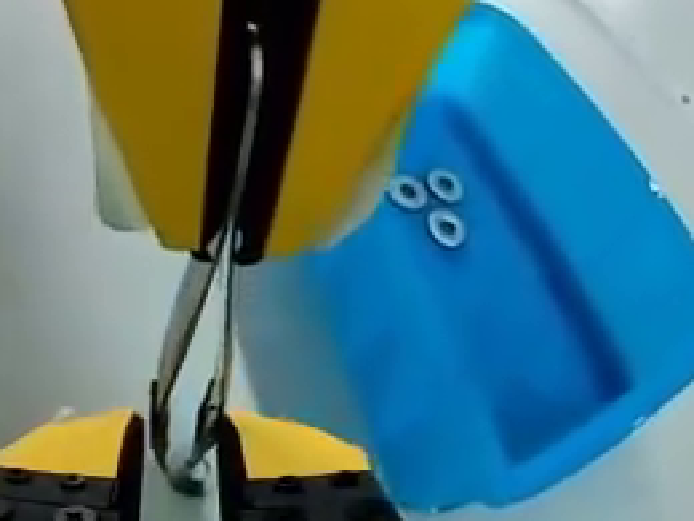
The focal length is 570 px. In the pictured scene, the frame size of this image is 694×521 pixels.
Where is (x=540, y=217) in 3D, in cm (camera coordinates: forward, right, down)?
(22.4, 8.1, -1.4)

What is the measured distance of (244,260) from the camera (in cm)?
6.0

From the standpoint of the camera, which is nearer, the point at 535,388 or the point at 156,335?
the point at 156,335

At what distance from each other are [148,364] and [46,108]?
11.1cm

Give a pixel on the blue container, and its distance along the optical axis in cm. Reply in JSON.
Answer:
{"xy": [609, 308], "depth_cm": 20.1}

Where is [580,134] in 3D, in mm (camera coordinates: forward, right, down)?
(203, 93, -43)

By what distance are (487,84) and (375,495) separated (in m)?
0.199

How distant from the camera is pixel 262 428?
0.103m

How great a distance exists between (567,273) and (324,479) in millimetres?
156

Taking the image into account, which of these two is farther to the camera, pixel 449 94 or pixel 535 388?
pixel 449 94

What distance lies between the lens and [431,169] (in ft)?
0.736

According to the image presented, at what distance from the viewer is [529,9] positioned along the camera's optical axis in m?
0.359

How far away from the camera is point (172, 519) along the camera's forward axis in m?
0.128

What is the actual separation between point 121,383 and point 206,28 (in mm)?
123

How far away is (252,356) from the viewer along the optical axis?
0.160 m

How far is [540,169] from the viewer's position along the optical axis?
0.729 ft

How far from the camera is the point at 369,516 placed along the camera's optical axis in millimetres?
79
